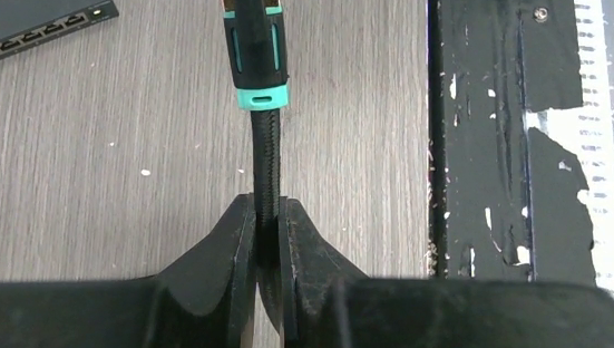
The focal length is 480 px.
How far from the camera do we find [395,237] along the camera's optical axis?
1.085 feet

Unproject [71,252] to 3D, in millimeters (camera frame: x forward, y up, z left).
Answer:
(295, -49, 148)

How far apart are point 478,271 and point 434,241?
3.4 centimetres

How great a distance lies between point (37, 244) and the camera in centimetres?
29.2

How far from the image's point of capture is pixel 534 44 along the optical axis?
0.36m

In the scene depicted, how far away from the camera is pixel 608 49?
0.37 m

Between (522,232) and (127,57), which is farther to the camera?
(522,232)

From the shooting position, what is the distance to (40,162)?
0.30 metres

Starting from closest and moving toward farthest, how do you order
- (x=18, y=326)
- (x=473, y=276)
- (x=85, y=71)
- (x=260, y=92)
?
(x=18, y=326)
(x=260, y=92)
(x=85, y=71)
(x=473, y=276)

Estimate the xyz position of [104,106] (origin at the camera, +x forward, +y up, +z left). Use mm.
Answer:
(309, 45, 135)

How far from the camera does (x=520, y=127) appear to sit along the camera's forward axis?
0.35 meters

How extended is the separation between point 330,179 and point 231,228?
21.8cm

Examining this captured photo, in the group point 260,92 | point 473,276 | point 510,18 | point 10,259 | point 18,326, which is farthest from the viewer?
point 510,18

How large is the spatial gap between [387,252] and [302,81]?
129 mm

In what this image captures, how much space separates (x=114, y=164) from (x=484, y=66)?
0.27 m

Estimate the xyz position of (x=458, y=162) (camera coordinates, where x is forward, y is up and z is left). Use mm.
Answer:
(345, 9, -105)

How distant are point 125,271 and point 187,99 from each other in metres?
0.12

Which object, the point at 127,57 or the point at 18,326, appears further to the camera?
the point at 127,57

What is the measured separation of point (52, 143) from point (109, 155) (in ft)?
0.12

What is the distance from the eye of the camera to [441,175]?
1.122ft

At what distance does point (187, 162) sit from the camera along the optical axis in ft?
1.03

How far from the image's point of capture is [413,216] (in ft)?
1.10

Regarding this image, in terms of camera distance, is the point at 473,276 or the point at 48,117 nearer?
the point at 48,117
